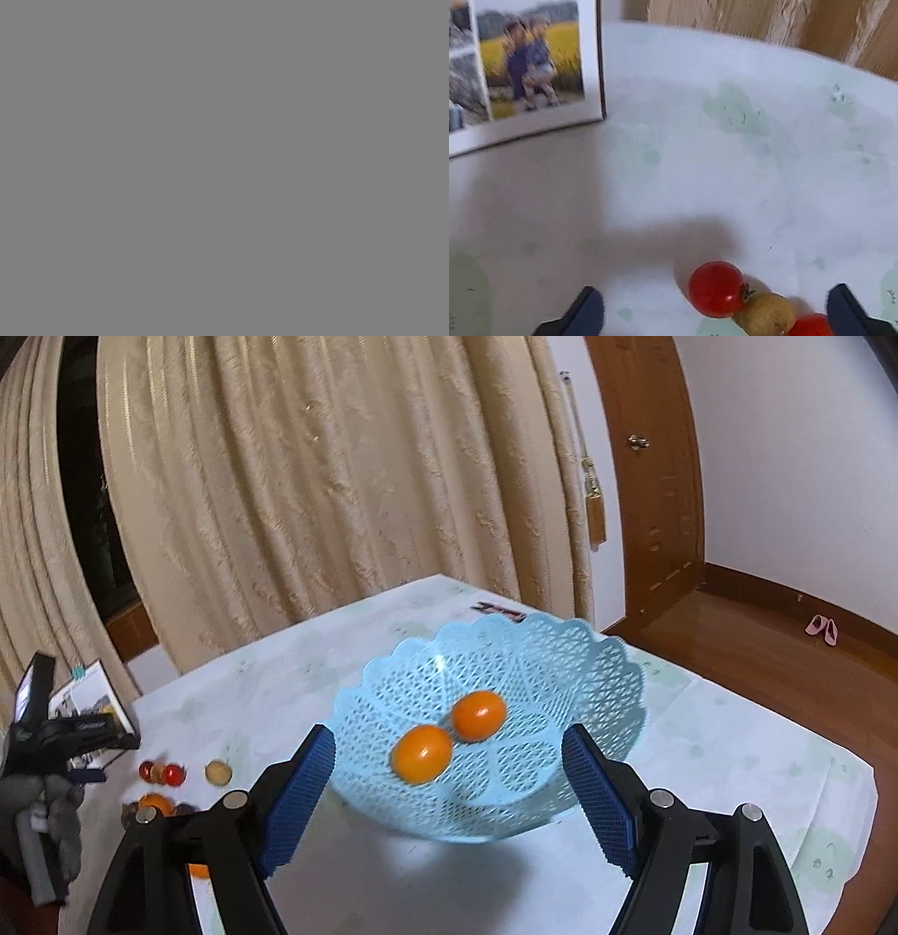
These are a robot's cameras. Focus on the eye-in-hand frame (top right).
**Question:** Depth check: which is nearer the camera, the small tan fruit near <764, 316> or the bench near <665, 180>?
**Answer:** The small tan fruit

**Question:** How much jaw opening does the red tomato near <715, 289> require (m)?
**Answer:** ~0.027 meters

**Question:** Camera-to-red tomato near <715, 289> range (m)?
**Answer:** ~0.150 meters

